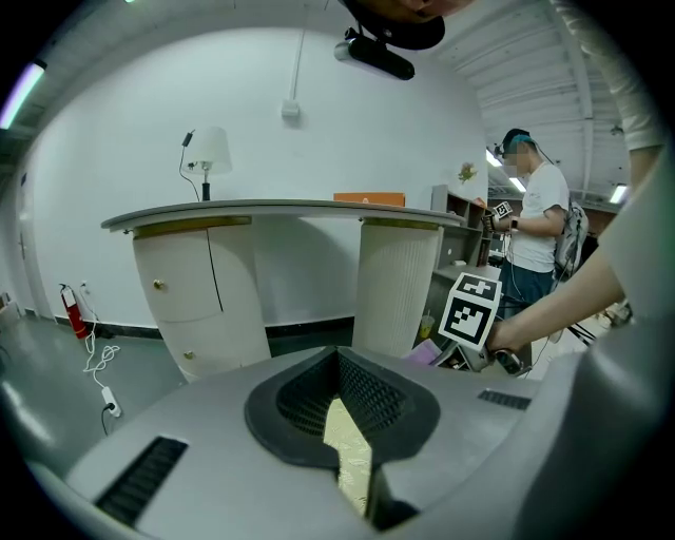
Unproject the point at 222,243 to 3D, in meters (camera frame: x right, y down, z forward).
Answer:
(-0.287, -0.069, 0.351)

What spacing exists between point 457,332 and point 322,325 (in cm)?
93.3

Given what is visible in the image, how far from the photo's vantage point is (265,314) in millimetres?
898

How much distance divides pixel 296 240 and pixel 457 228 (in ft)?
3.859

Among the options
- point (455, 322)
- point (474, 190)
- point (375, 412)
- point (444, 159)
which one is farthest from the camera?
point (474, 190)

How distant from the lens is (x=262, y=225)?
2.477 feet

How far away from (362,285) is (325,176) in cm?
61.5

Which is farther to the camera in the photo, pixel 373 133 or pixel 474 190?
pixel 474 190

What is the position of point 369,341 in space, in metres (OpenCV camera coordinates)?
(0.132, 0.278, 0.587)

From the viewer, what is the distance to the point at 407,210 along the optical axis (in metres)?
0.348

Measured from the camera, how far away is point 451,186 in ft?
3.378

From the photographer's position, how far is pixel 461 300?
16.9 cm

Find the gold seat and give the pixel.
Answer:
(348, 454)

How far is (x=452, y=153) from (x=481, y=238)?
774 mm

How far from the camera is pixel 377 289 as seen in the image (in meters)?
0.521

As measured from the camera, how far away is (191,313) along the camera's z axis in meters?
0.316

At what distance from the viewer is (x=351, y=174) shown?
818 mm

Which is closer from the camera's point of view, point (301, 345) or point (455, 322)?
point (455, 322)
